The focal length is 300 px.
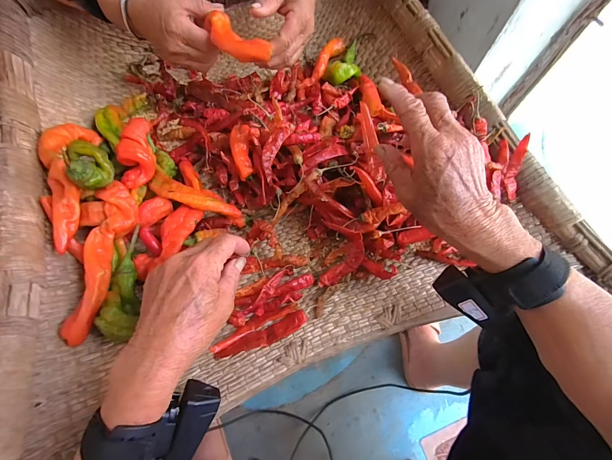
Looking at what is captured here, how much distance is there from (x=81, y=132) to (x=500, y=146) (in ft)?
1.770

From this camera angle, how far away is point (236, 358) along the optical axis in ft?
1.044

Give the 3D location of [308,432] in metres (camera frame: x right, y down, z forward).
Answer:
(0.006, 0.418, 0.626)

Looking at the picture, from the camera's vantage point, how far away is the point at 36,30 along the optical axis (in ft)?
1.340

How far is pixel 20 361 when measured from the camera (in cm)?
25.2

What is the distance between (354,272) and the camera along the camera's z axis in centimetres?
37.4

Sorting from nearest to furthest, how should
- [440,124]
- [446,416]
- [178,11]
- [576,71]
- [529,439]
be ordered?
1. [440,124]
2. [529,439]
3. [178,11]
4. [446,416]
5. [576,71]

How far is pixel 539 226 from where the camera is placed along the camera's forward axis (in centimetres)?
39.3

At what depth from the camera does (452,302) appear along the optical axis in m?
0.280

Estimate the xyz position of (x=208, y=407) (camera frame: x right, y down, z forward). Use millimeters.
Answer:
(-80, 147, 251)

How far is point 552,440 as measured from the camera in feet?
0.912

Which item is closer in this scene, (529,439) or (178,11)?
(529,439)

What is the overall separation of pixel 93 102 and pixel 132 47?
5.41 inches

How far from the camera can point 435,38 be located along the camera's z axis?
1.463 ft

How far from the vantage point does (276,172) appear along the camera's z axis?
0.402 metres

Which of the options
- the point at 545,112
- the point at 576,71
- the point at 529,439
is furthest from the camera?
the point at 545,112

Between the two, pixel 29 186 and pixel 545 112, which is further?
pixel 545 112

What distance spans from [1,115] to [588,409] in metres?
0.611

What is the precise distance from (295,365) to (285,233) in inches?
6.49

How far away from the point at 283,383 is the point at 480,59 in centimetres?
88.7

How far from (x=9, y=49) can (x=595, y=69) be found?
3.714 feet

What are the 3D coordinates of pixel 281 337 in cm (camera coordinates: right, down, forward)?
(-2.6, 11.5, 32.7)
